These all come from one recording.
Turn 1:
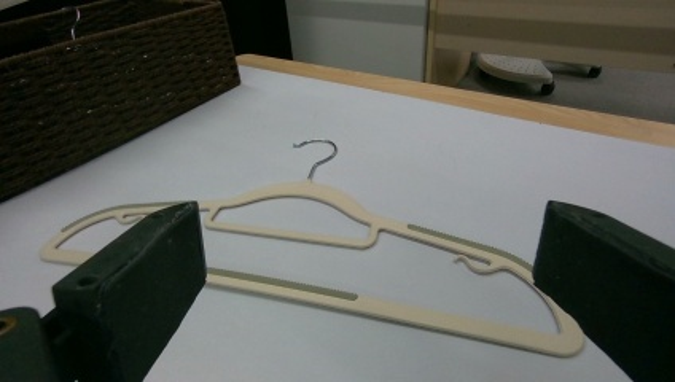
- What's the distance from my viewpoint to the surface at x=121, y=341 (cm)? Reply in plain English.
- Measured from the camera, the surface at x=121, y=341 is 5.8 cm away.
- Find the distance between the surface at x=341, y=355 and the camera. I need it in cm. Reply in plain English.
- Looking through the camera, the surface at x=341, y=355 is about 20.5 cm away.
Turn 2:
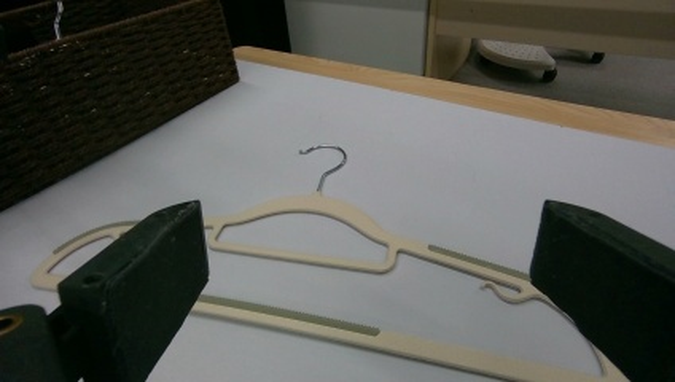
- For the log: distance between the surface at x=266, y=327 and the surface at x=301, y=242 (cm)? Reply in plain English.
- Measured point to point, the surface at x=266, y=327 and the surface at x=301, y=242 are 7.2 cm apart.
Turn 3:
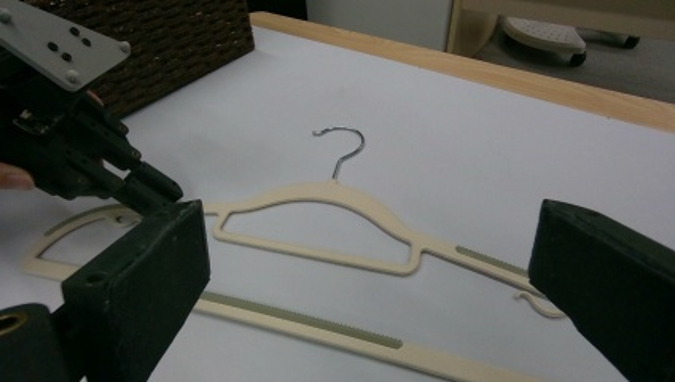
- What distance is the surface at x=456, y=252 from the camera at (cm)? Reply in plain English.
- Looking through the camera, the surface at x=456, y=252 is about 23.4 cm away.
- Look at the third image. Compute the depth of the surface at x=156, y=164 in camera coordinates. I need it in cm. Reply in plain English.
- The surface at x=156, y=164 lies at roughly 32.4 cm from the camera.
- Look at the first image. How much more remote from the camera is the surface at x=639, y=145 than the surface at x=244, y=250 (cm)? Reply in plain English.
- The surface at x=639, y=145 is farther from the camera than the surface at x=244, y=250 by 5.5 cm.
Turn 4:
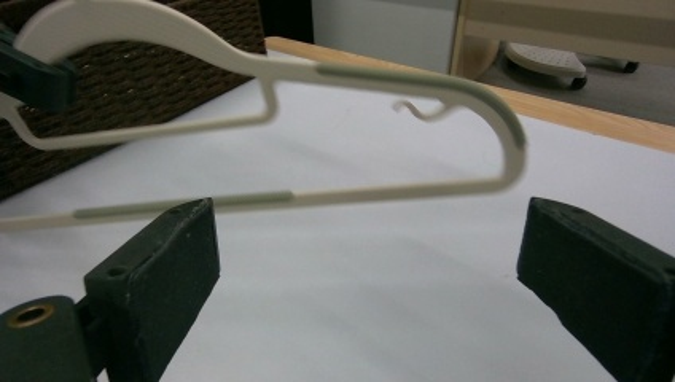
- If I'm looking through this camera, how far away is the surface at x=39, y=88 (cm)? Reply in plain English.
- Measured from the camera, the surface at x=39, y=88 is 17.1 cm away.
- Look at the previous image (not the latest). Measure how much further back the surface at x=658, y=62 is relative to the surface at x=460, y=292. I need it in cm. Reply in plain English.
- Relative to the surface at x=460, y=292, the surface at x=658, y=62 is further back by 130.9 cm.
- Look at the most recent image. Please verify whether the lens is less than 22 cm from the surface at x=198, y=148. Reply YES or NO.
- NO
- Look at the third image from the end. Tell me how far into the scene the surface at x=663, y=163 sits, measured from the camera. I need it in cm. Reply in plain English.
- The camera is separated from the surface at x=663, y=163 by 30.4 cm.
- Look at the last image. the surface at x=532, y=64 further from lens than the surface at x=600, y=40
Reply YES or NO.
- YES
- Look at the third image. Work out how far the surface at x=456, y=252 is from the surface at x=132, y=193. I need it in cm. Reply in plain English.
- distance from the surface at x=456, y=252 to the surface at x=132, y=193 is roughly 23.2 cm
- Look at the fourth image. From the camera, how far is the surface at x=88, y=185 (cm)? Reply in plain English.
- Seen from the camera, the surface at x=88, y=185 lies at a depth of 35.0 cm.
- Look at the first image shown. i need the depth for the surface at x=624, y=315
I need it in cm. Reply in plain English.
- The surface at x=624, y=315 appears at a camera distance of 6.7 cm.
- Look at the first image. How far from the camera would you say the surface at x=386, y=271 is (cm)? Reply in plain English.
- Relative to the camera, the surface at x=386, y=271 sits at a depth of 25.0 cm.
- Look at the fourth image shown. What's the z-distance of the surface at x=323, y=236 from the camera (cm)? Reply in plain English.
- The surface at x=323, y=236 is at a depth of 27.9 cm.
